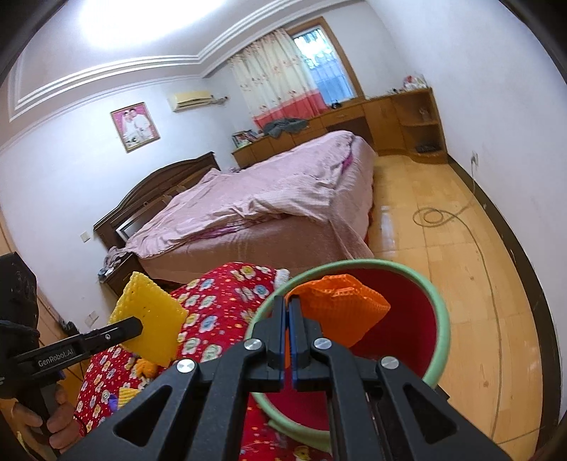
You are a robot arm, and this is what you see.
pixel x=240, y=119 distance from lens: 3.42 m
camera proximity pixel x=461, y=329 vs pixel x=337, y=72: Pixel x=461, y=329
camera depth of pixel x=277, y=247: 0.91 m
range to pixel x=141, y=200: 2.09 m
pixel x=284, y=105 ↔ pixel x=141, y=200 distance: 2.52 m
